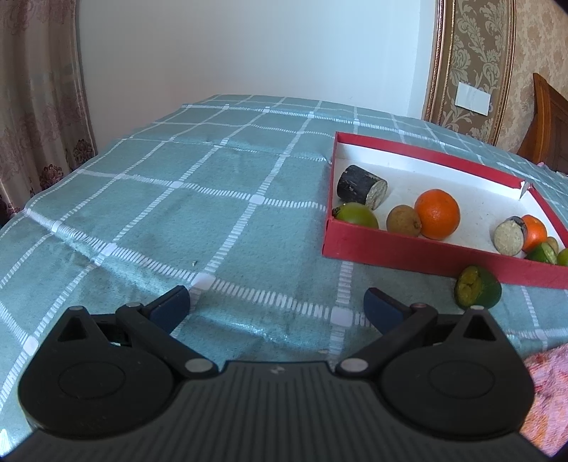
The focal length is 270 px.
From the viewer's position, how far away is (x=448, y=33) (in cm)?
52.5

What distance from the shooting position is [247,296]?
15.4cm

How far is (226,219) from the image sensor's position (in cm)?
21.4

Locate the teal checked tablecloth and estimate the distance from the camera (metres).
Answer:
(199, 199), 0.235 metres

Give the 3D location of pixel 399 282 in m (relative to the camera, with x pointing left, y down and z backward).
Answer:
(-0.084, 0.039, -0.165)

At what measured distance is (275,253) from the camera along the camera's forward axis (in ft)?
0.609

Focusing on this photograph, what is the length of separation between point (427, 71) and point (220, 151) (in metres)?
0.742

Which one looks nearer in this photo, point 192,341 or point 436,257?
point 192,341

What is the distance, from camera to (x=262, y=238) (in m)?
0.197

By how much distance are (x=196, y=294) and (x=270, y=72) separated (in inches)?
30.40

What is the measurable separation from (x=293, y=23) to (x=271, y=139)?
0.556m

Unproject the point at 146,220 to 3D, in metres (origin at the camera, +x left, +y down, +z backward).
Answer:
(0.111, -0.004, -0.207)

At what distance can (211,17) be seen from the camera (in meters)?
0.605

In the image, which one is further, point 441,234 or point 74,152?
point 74,152

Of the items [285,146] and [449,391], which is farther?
[285,146]

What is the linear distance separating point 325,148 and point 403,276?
22.6 cm

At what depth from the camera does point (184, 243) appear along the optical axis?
18.9 cm

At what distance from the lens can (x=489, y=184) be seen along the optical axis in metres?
0.277
